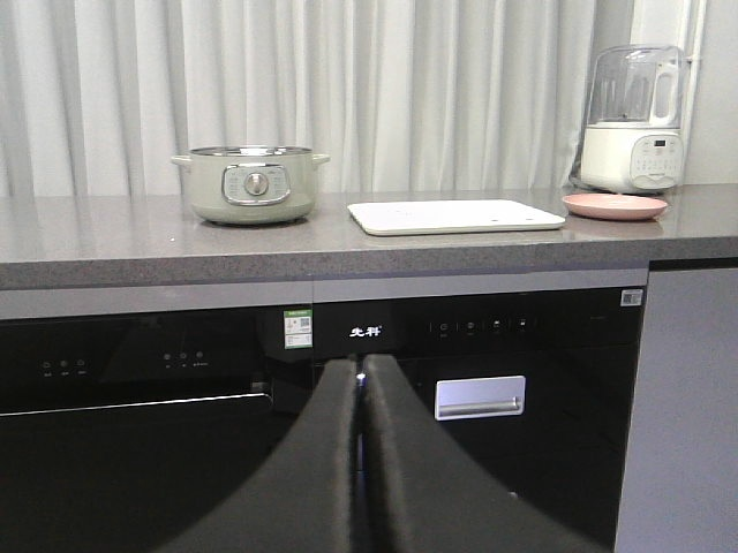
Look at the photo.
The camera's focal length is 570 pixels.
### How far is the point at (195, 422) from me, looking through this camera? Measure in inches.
The depth is 36.2 inches.

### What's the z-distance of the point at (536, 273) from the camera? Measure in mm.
Estimated at 954 millimetres.

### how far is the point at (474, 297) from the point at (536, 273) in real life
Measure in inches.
Somewhere around 4.4 inches.

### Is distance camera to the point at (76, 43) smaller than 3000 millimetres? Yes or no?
yes

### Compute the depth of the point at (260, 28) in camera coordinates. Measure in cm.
137.8 centimetres or so.

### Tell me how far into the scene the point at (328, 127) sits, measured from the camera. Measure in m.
Close to 1.475 metres.

